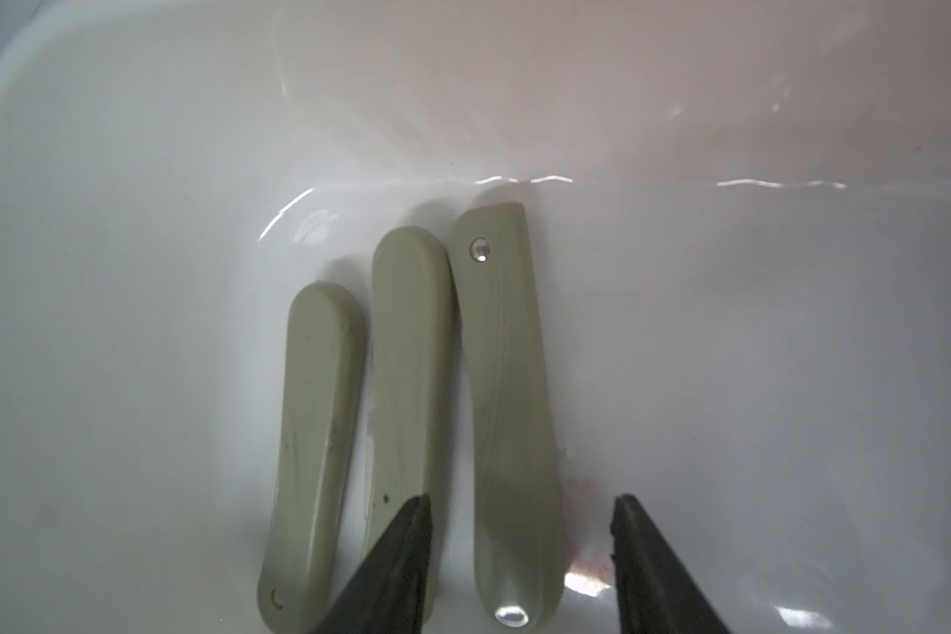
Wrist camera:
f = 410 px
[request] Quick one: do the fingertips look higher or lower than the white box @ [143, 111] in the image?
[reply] lower
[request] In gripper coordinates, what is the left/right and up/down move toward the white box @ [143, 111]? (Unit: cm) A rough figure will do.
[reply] left by 8cm, then up by 8cm
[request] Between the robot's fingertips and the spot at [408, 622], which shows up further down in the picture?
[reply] the spot at [408, 622]
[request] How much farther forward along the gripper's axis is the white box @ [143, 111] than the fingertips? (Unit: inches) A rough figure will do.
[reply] ~1in
